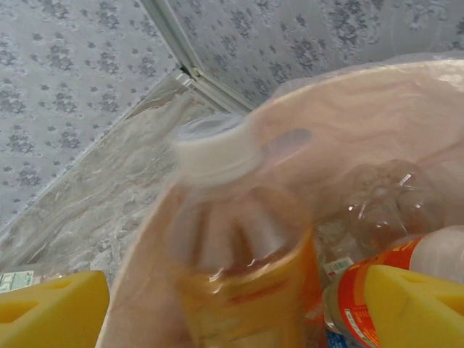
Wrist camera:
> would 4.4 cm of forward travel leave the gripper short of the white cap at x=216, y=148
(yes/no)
yes
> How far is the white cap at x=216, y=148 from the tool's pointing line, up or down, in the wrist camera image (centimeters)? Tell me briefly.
Target offset 2.4 cm up.
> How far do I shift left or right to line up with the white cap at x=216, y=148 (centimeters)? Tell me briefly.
Roughly 0.9 cm left for the white cap at x=216, y=148.
